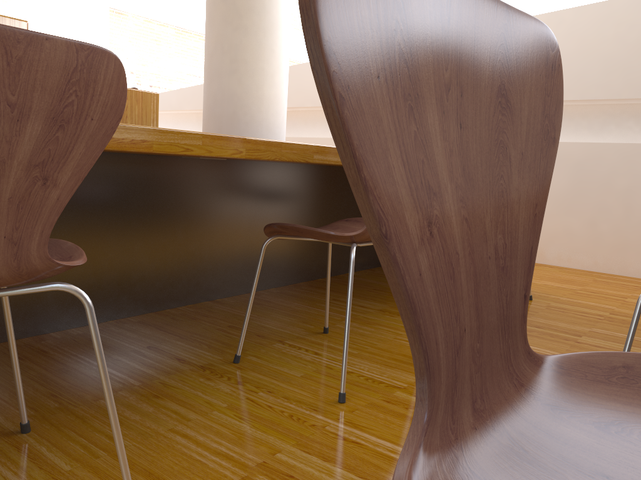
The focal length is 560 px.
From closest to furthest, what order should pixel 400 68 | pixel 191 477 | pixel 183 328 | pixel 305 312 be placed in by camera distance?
pixel 400 68 < pixel 191 477 < pixel 183 328 < pixel 305 312

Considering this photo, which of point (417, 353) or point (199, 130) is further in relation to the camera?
point (199, 130)

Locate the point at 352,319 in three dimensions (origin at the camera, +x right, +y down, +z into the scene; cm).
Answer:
(12, 29, 204)

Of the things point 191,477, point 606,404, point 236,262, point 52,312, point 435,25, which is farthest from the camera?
point 236,262

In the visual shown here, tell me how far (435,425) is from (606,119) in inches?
149

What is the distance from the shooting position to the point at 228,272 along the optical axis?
225cm

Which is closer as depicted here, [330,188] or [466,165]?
[466,165]

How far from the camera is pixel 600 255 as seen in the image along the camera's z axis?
343cm

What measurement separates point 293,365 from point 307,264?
114cm

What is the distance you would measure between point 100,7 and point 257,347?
6.29 m

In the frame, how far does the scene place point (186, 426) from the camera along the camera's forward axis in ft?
3.77

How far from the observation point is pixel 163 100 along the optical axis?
235 inches

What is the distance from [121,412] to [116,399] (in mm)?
73

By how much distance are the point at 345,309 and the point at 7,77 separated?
1.66 meters

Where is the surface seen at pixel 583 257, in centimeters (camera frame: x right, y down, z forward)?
(165, 11, 349)

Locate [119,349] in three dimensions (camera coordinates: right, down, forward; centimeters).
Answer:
(-58, 31, 159)

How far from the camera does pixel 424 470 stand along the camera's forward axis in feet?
0.98

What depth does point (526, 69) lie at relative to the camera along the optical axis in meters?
0.47

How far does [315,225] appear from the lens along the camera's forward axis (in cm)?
266

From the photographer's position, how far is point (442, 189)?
0.35m

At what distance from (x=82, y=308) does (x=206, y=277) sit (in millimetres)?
511

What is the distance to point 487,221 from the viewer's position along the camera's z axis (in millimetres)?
414

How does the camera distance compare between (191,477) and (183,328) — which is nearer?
(191,477)
